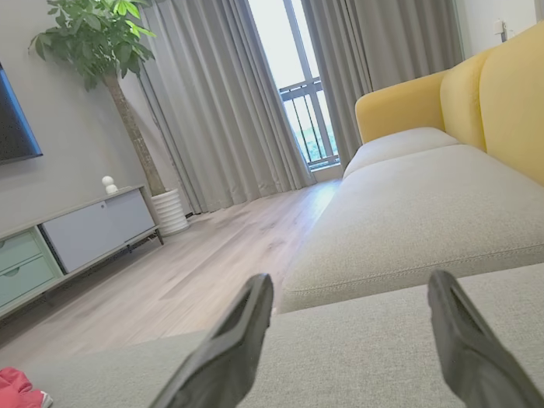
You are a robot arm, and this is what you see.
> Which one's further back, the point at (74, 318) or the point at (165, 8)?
the point at (165, 8)
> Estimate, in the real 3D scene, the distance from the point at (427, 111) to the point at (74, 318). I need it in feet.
7.9 ft
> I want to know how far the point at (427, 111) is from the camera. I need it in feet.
8.3 ft
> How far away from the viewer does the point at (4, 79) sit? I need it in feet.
9.0 ft
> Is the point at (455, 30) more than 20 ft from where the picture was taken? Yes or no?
no
